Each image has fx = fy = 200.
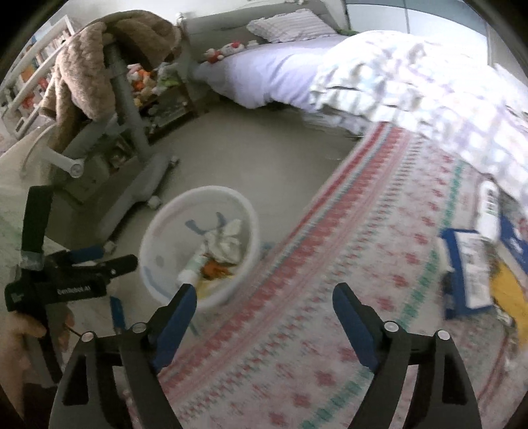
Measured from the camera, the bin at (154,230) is 0.285 meters away.
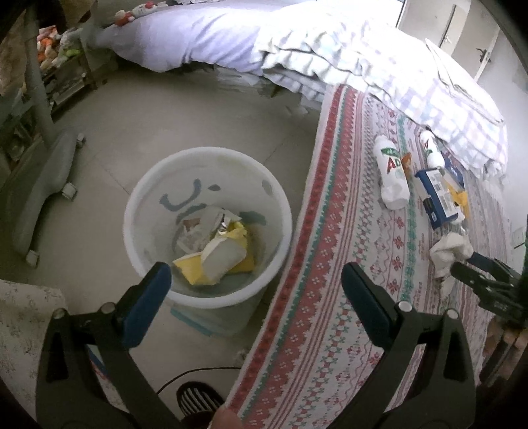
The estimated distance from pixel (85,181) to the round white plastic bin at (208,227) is 0.598 meters.
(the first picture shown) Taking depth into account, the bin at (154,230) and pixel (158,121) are 1.346 meters apart.
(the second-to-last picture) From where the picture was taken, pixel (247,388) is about 0.139 meters away.
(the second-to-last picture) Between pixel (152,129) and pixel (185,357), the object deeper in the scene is pixel (152,129).
